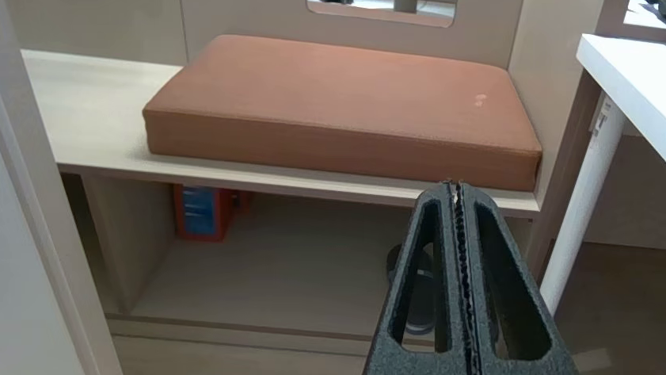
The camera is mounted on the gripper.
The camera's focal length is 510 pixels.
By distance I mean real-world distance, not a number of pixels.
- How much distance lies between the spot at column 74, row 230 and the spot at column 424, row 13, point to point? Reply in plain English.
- The distance is about 869 millimeters.
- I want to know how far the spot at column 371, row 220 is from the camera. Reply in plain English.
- 1337 millimeters, roughly.
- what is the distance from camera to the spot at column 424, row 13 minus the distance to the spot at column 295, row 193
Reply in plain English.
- 307 millimeters farther.
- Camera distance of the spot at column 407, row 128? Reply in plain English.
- Roughly 871 millimeters from the viewpoint.
